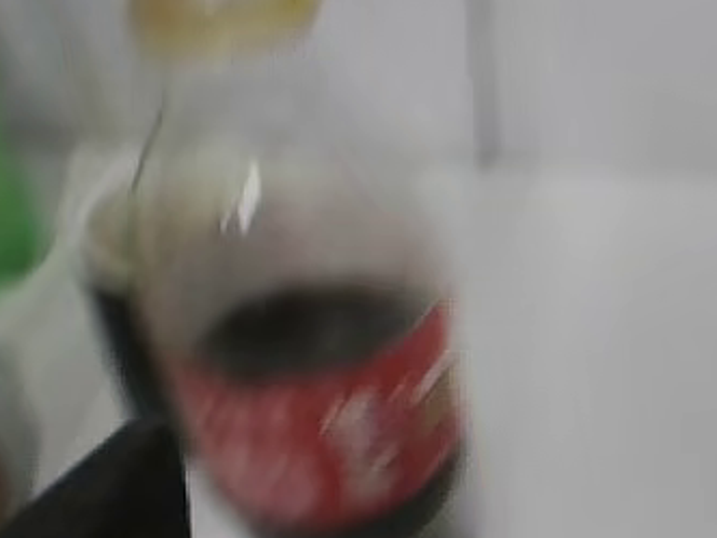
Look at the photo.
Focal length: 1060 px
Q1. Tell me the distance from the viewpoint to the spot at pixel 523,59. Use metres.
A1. Approximately 0.438 metres.

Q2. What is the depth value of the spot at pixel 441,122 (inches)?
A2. It's roughly 18.1 inches from the lens.

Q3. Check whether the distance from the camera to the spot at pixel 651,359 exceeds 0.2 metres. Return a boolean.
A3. True

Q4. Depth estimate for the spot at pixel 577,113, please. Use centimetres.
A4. I'd estimate 43.2 centimetres.

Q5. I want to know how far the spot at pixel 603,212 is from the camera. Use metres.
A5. Roughly 0.390 metres from the viewpoint.

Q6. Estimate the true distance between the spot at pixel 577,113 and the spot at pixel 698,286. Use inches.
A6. My estimate is 4.3 inches.

